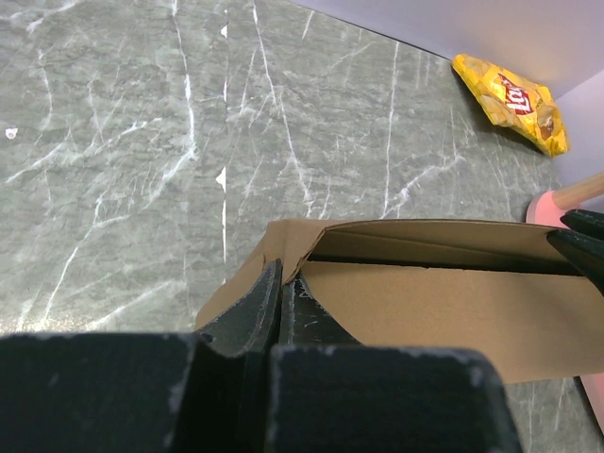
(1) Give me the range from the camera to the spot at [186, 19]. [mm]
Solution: 418 mm
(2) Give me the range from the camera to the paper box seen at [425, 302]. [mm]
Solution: 183 mm
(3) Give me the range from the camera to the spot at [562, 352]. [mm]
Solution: 219 mm
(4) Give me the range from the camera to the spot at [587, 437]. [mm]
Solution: 464 mm
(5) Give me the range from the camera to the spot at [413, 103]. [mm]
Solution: 542 mm
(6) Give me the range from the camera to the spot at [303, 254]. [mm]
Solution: 128 mm
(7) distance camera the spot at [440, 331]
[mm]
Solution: 183 mm
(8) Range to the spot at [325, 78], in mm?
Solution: 480 mm
